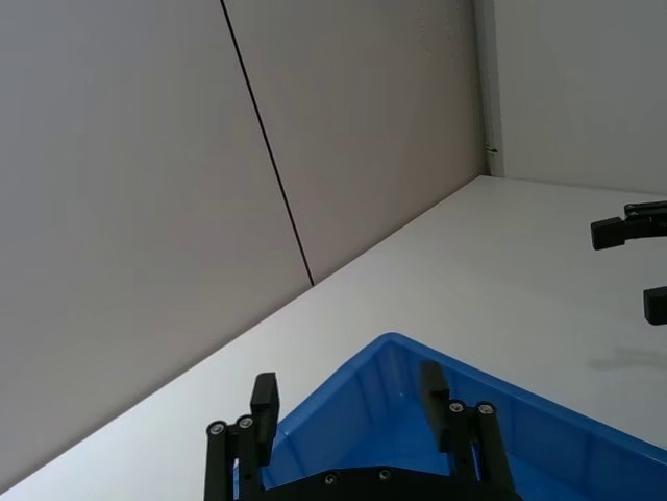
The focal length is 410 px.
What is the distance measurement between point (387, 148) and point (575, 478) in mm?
475

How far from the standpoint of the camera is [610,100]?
0.57 meters

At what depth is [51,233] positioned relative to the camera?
0.38m

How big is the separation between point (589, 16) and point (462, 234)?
0.33m

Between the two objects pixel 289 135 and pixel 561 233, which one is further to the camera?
pixel 561 233

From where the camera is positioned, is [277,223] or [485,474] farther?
[277,223]

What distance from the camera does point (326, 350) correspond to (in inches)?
18.29

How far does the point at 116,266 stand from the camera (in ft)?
1.38

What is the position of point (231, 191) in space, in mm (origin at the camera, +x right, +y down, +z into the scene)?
(-122, -62, 485)

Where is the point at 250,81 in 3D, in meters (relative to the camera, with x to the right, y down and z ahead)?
(-0.097, -0.186, 0.470)

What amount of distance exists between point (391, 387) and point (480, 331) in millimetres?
131

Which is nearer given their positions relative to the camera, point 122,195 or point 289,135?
point 122,195

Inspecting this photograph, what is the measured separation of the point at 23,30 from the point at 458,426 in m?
0.43

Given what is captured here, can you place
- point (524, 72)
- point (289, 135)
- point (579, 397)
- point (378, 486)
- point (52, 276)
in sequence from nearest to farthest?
point (378, 486) < point (579, 397) < point (52, 276) < point (289, 135) < point (524, 72)

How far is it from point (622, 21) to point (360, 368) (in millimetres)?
552

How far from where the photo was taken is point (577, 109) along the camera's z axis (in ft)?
1.99

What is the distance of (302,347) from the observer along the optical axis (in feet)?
1.57

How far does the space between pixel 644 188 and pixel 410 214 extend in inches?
13.44

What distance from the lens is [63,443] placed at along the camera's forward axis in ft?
1.37

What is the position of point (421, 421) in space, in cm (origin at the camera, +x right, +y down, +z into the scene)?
(7.4, 15.2, 35.2)

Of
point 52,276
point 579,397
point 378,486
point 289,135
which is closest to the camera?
point 378,486

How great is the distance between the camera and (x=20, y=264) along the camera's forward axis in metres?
0.37

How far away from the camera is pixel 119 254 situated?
1.376ft
